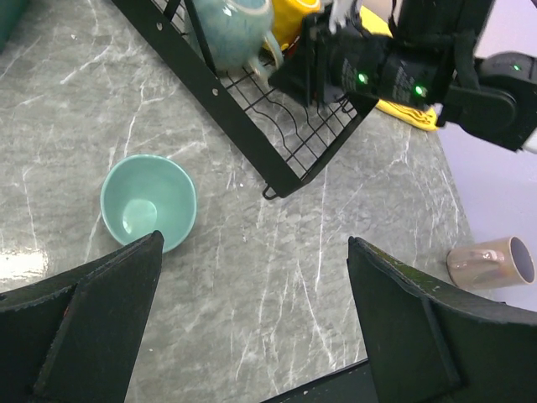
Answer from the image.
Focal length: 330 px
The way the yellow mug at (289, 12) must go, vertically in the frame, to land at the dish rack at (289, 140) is down.
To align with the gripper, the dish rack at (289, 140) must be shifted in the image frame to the left.
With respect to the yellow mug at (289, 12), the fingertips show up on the left side of the frame.
